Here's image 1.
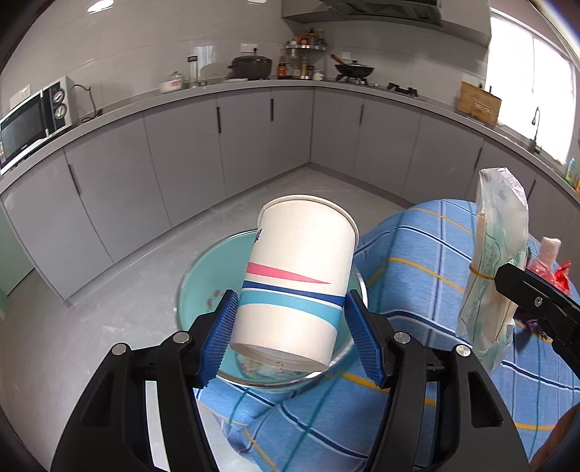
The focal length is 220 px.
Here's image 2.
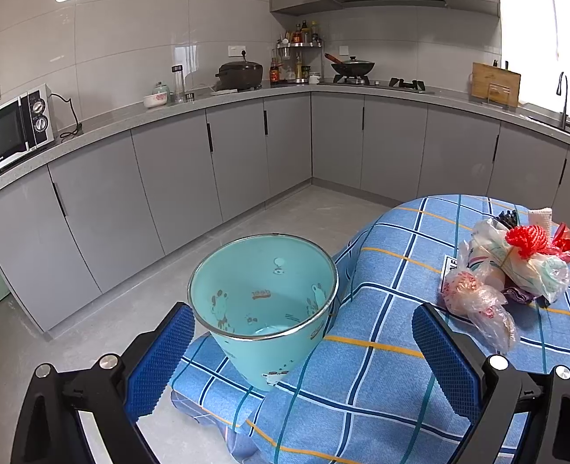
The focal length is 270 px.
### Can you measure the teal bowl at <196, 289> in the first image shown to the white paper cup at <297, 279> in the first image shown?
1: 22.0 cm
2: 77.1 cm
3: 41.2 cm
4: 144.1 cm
1: 22.0 cm

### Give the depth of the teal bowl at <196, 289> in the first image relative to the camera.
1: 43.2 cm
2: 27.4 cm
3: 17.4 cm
2: 27.4 cm

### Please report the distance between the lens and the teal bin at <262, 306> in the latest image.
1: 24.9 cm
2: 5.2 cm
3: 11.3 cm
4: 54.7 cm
4: 54.7 cm

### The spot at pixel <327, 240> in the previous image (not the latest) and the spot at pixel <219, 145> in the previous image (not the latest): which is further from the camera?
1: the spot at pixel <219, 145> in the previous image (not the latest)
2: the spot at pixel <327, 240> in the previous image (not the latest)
1: the spot at pixel <219, 145> in the previous image (not the latest)

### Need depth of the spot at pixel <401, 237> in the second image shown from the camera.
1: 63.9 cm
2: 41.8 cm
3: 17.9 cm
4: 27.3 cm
2: 41.8 cm

